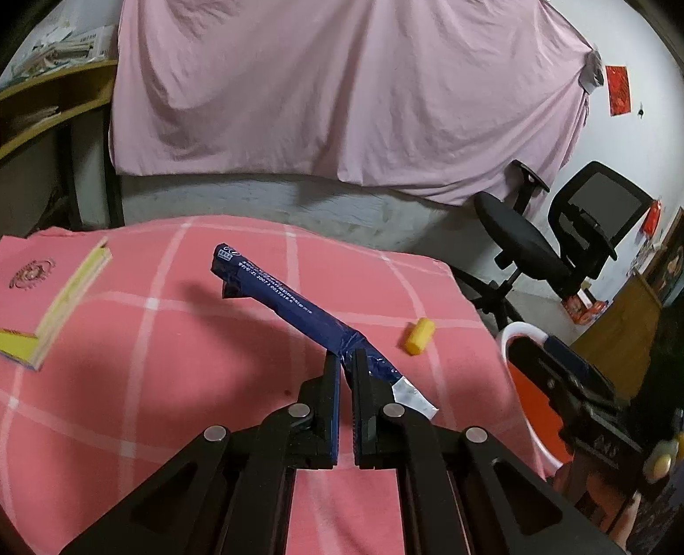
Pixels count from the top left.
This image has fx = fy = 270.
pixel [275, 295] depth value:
13.2 cm.
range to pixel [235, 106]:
67.1 cm.
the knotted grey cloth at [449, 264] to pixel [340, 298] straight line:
No knotted grey cloth visible.
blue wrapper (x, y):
[288, 299]
